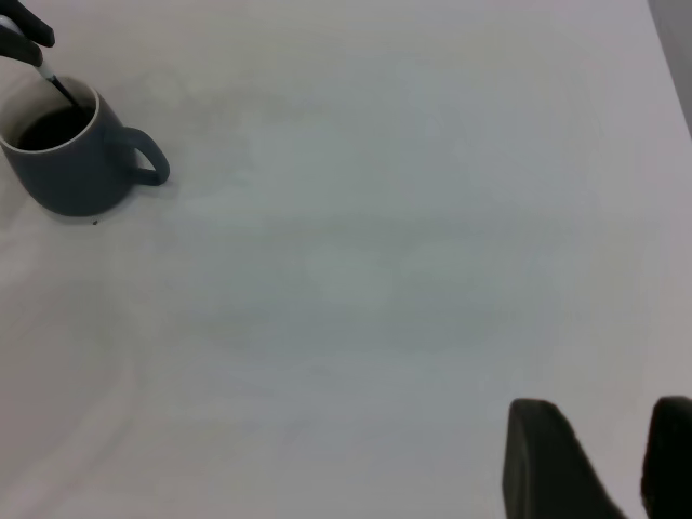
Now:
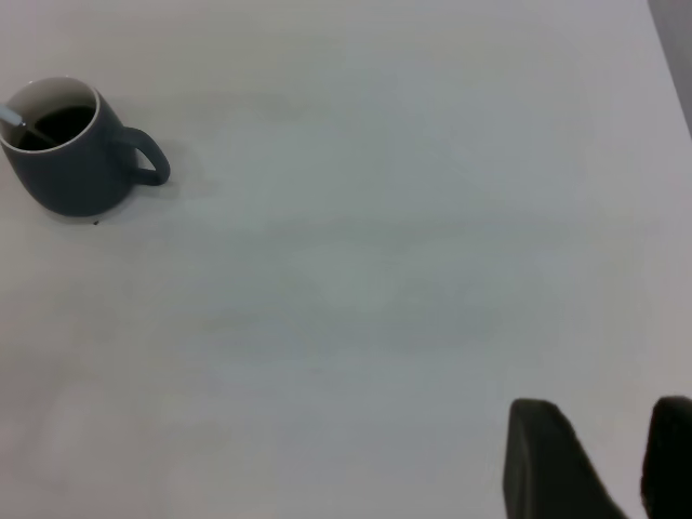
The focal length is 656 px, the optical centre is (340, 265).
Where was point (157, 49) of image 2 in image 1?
[156, 48]
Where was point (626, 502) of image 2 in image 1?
[626, 502]
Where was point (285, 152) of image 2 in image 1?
[285, 152]
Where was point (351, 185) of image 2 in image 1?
[351, 185]
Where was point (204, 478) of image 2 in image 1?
[203, 478]
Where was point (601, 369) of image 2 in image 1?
[601, 369]
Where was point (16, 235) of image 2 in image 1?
[16, 234]
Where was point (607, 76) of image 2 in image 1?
[607, 75]
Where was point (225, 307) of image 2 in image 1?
[224, 307]
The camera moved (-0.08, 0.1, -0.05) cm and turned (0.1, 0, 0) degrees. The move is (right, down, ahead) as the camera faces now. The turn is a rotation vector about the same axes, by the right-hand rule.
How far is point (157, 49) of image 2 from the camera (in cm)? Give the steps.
In image 1: (156, 48)
Lens distortion: small
Without the rotation = (156, 48) rotated by (-0.1, 0, 0) degrees = (156, 49)
Parallax in x = 156 - 157 = -1 px, too small to triangulate
Depth by eye ≈ 66.3 cm
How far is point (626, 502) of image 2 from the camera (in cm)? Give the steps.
In image 1: (626, 502)
Lens distortion: small
Without the rotation = (626, 502) rotated by (-0.1, 0, 0) degrees = (626, 503)
Parallax in y = 503 - 502 = 1 px, too small to triangulate
Depth by eye ≈ 44.2 cm
